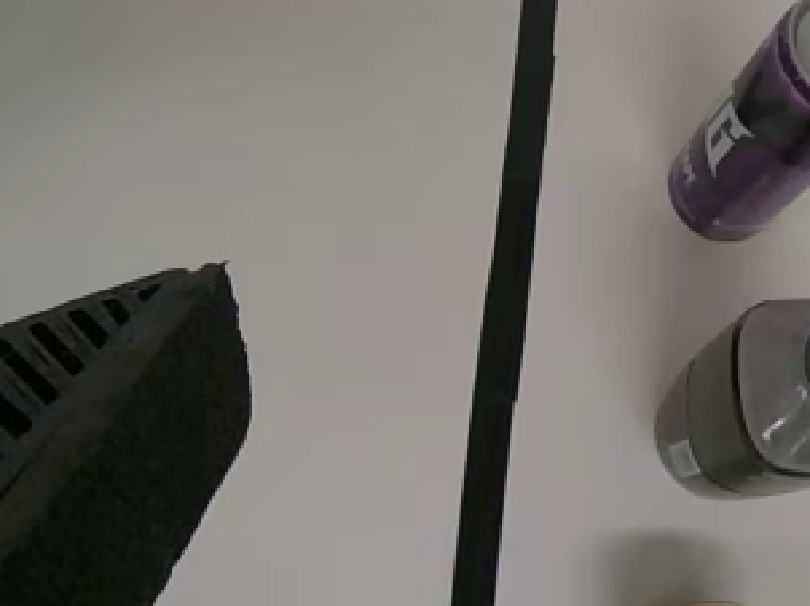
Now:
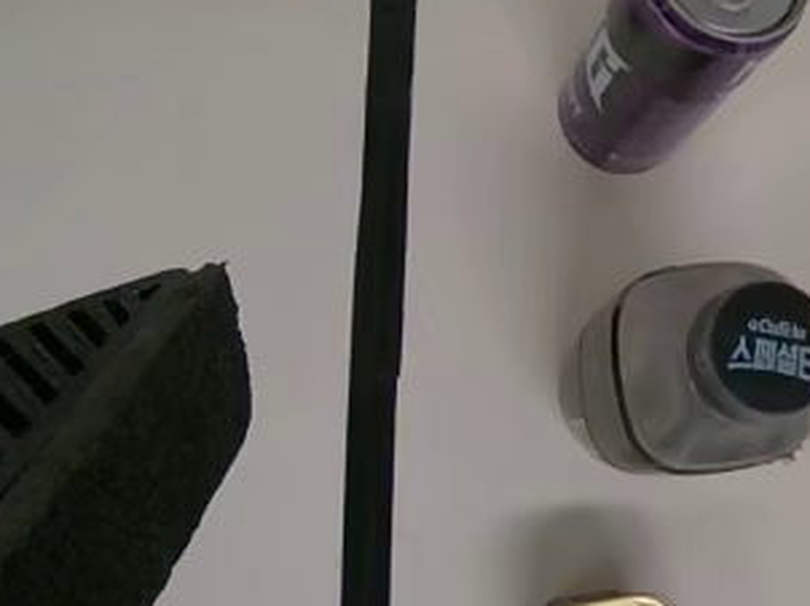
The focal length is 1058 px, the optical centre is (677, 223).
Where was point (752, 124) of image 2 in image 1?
out of view
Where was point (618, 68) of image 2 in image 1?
[740, 135]
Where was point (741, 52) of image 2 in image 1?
out of view
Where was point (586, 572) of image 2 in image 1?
[669, 593]
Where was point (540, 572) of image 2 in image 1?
[627, 591]
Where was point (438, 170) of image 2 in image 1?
[561, 224]
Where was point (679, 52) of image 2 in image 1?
[802, 117]
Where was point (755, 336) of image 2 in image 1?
out of view
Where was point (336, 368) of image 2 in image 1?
[462, 387]
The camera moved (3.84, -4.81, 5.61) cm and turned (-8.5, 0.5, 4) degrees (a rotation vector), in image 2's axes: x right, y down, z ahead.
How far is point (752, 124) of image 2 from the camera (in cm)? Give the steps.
In image 1: out of view, so can't triangulate
Estimated depth ≈ 49.4 cm
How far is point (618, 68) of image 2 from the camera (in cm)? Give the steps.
In image 1: (740, 135)
Lens distortion: small
Corrected for the turn = (740, 135) rotated by (8.5, -0.5, -4) degrees = (720, -30)
Shift in x = 720 − 618 = 102 px
Pixels from centre = 720 − 677 = 43 px
Depth = (focal length × move right − pixels from centre × move ahead) ÷ shift = (1058 × 3.84 − 43 × 5.61) ÷ 102 = (4062.72 − 241.23) ÷ 102 = 3821.49 ÷ 102 = 37.5 cm
